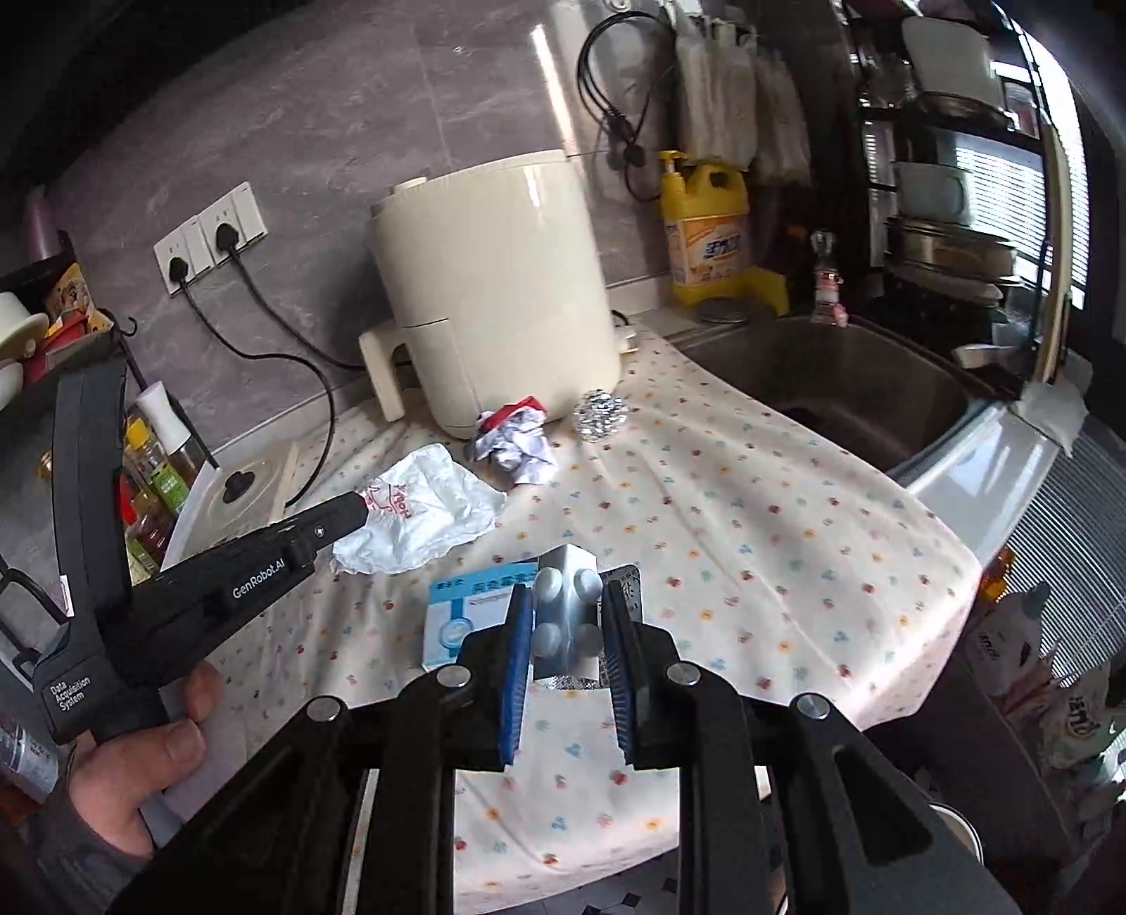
How wide do my fingers need to spread to hold the foil ball? No need to be exact.

about 42 millimetres

What is the true 3D distance from the foil ball seen at (x=600, y=416) to the steel sink seen at (x=845, y=395)? No need to be exact.

about 414 millimetres

Which object, the silver blister pack or the yellow soap bottle, has more distance to the camera?

the yellow soap bottle

Which is the more faraway one, the foil ball or the steel sink?

the steel sink

